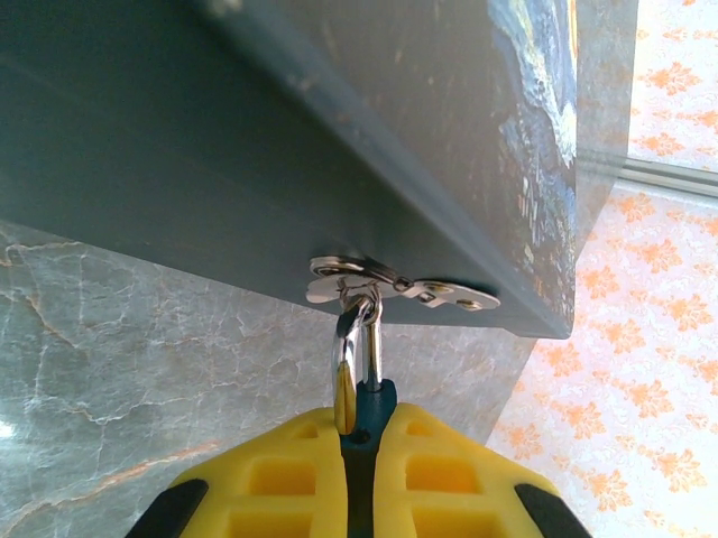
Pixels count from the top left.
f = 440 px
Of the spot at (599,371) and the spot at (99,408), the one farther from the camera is the spot at (599,371).
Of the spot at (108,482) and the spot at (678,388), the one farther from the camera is the spot at (678,388).
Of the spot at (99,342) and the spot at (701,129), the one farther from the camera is the spot at (701,129).
